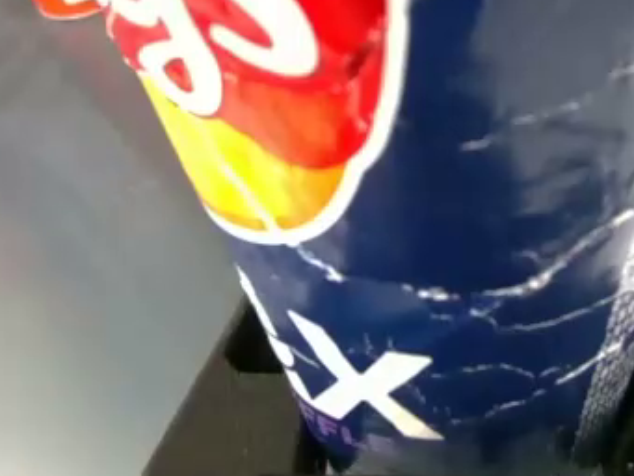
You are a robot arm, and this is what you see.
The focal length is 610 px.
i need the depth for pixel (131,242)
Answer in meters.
0.279m
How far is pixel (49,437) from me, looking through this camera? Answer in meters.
0.229m
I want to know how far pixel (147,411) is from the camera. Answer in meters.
0.227m
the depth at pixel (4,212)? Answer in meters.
0.307m
